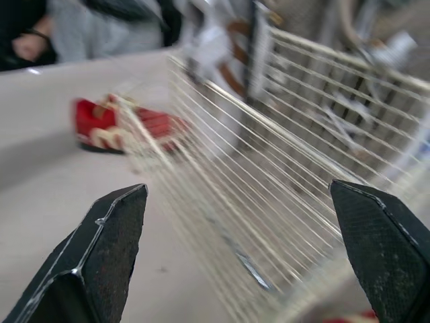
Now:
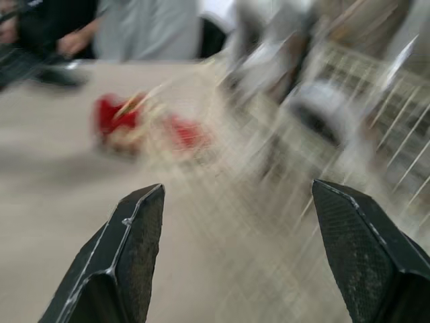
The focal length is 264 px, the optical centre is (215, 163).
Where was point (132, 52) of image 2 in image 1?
[94, 46]
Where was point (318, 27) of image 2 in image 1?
[261, 16]
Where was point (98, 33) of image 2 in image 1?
[55, 31]
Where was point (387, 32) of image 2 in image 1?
[316, 17]
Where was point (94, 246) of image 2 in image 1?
on the gripper
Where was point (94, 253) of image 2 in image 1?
on the gripper
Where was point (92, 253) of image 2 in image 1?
on the gripper
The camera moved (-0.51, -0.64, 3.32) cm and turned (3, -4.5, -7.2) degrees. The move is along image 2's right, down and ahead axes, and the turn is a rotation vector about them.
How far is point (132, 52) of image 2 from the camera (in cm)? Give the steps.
In image 1: (94, 46)
Lens distortion: small
Corrected for the turn = (94, 46) rotated by (-3, 4.5, 7.2) degrees = (134, 53)
Shift in x = 134 - 132 = 2 px, too small to triangulate
Depth by eye ~ 81.7 cm
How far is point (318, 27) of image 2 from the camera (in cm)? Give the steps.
In image 1: (261, 16)
Lens distortion: small
Corrected for the turn = (261, 16) rotated by (-3, 4.5, 7.2) degrees = (298, 39)
Shift in x = 298 - 318 = -20 px
Pixels from centre = 298 - 215 = 83 px
Depth = (focal length * move right - pixels from centre * move ahead) / shift = (264 * (-0.51) - 83 * 3.32) / (-20) = (-134.64 - 275.56) / (-20) = -410.2 / (-20) = 20.5 cm
